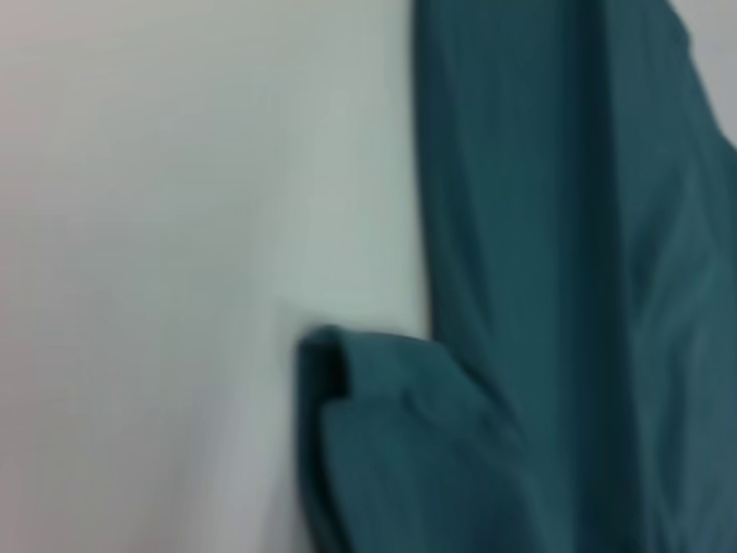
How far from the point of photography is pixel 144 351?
184mm

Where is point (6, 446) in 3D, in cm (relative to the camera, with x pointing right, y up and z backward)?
(-6.3, -3.0, -15.3)

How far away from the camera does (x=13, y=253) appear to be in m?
0.161

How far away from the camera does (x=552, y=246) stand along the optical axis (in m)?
0.385

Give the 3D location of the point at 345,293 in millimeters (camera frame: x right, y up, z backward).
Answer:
(-6, -5, -251)

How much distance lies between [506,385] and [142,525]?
0.519 ft

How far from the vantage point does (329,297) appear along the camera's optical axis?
0.801 ft

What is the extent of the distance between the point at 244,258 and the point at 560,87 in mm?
262

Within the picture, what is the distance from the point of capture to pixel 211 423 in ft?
0.649

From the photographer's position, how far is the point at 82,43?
0.601 ft

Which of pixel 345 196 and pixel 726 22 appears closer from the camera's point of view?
pixel 345 196

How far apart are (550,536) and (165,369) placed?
17.9 centimetres

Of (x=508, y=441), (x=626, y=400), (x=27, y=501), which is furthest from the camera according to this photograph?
(x=626, y=400)

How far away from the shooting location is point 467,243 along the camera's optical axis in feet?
1.030

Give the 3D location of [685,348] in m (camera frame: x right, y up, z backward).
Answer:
(0.188, -0.043, -0.541)

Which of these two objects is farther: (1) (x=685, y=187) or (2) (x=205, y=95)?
(1) (x=685, y=187)

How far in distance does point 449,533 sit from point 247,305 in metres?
0.095

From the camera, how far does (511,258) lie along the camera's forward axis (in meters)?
0.346

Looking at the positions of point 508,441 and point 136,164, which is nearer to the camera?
point 136,164

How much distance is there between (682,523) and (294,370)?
30.7 centimetres

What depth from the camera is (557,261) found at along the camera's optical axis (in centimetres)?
38.8

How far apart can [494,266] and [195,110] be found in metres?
0.155

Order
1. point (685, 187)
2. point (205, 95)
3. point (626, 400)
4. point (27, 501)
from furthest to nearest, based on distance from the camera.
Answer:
1. point (685, 187)
2. point (626, 400)
3. point (205, 95)
4. point (27, 501)
